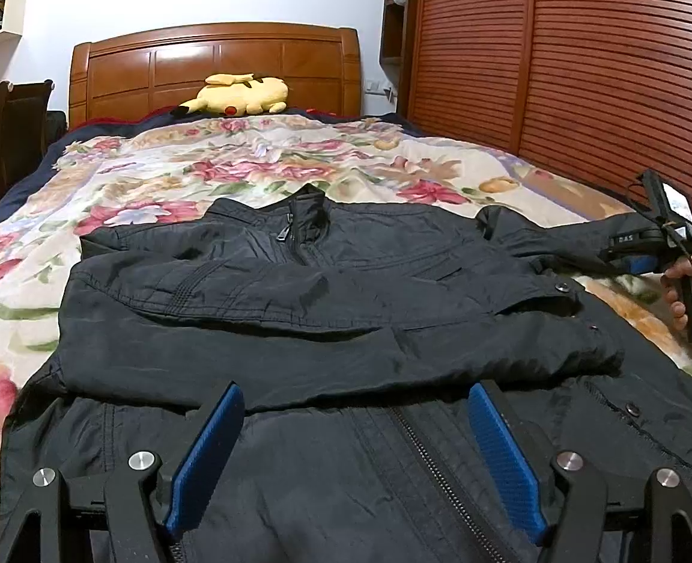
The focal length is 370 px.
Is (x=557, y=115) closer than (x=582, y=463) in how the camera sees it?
No

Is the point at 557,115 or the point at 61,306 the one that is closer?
the point at 61,306

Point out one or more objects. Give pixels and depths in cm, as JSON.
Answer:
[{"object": "slatted wooden wardrobe", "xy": [605, 39], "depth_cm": 59.5}, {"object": "black jacket", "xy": [341, 322], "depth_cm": 27.4}, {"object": "yellow plush toy", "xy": [239, 97], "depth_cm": 127.0}, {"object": "wooden headboard", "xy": [215, 64], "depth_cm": 133.1}]

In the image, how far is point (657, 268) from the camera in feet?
1.006

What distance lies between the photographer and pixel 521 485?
6.6 cm

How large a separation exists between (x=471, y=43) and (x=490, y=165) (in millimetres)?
664

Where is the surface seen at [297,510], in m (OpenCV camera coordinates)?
(-0.023, 0.103, 0.146)

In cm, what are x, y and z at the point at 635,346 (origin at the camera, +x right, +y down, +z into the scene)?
(24.2, 5.2, 24.1)

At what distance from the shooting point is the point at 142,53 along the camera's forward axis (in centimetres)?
120.0

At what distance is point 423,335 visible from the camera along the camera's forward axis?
0.269 metres

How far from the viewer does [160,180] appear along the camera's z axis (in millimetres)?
669

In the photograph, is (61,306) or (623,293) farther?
(623,293)

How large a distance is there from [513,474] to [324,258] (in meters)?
0.332

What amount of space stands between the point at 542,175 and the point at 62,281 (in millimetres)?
816

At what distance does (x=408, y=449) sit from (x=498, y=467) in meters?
0.107

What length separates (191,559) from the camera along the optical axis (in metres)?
0.116

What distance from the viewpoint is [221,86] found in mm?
1270

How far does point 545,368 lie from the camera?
0.225 m
